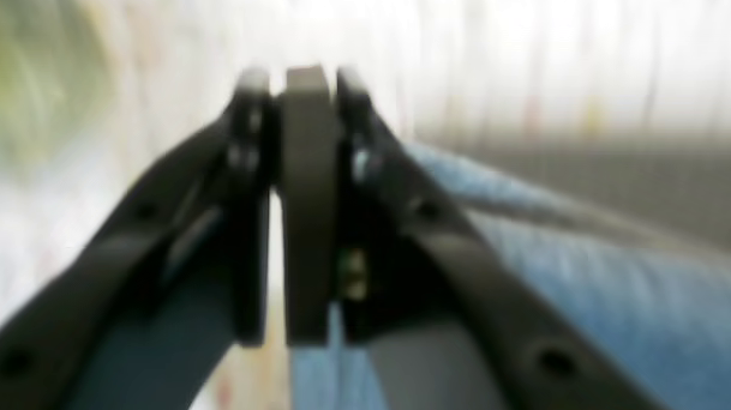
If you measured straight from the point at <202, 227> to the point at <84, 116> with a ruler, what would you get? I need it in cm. ~23.2 centimetres
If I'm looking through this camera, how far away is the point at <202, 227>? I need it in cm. About 8.6 centimetres from the camera.
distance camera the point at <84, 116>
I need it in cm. Approximately 28.7 centimetres.
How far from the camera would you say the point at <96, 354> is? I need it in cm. About 6.4 centimetres.
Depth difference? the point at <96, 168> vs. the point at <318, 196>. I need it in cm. That's about 19.2 centimetres.
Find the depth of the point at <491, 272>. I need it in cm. It's 7.9 centimetres away.
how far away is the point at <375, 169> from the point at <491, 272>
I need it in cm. They're about 2.6 centimetres apart.
